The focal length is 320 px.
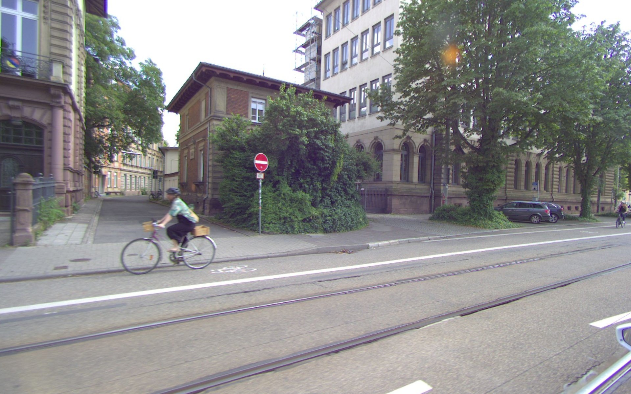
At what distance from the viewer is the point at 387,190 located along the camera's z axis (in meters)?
24.0

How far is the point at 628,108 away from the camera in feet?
77.1

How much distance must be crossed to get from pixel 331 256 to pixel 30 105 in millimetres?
12769

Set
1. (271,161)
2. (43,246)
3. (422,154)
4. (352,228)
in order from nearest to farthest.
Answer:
(43,246) < (271,161) < (352,228) < (422,154)

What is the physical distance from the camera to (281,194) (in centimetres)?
1253

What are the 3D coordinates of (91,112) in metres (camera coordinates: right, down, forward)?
(-19.80, -7.30, 28.34)

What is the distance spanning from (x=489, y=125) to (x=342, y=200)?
34.1ft

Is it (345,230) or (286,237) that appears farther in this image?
(345,230)

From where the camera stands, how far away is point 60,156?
502 inches

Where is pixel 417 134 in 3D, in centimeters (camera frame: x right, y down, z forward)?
(790, -492, 2554)

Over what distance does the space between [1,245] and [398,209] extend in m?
21.4

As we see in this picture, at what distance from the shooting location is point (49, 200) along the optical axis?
1154cm

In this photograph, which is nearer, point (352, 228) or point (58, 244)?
point (58, 244)

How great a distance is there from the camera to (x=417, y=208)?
2565cm

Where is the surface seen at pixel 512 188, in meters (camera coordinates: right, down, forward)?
(19.66, -1.08, 32.64)

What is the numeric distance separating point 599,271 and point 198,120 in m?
18.9

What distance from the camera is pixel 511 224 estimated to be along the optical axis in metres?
19.1

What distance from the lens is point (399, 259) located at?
7.87 metres

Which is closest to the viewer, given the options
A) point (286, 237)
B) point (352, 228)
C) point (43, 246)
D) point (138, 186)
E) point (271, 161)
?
point (43, 246)

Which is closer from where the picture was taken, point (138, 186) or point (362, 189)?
point (362, 189)

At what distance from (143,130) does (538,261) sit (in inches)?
1570

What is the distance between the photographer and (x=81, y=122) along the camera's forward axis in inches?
767

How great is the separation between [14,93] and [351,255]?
1341 centimetres
